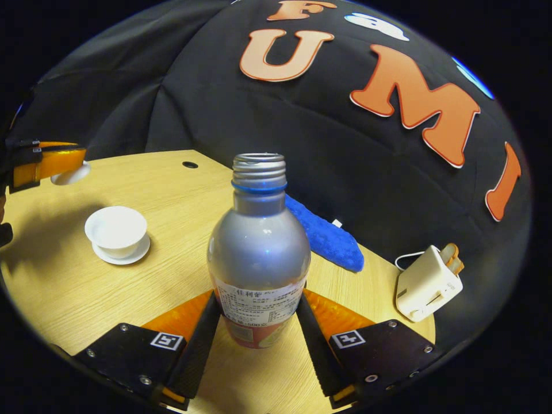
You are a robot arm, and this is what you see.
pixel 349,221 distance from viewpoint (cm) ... 53
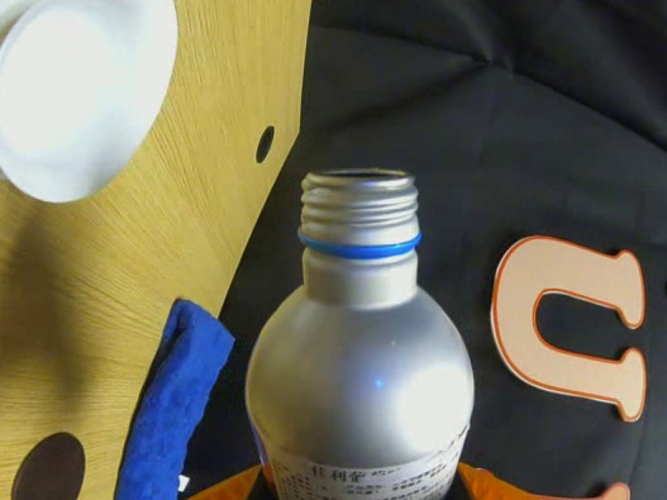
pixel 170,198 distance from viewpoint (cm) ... 35
